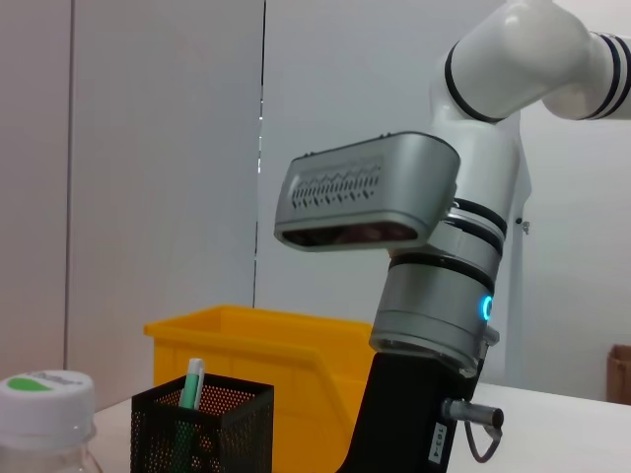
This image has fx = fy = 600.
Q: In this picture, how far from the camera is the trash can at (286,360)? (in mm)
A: 515mm
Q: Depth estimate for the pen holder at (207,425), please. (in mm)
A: 375mm
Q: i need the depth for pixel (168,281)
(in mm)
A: 786mm
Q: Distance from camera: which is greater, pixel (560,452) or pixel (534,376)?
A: Pixel (534,376)
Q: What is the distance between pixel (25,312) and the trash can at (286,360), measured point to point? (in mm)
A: 266mm
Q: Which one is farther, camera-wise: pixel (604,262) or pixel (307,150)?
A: Pixel (604,262)
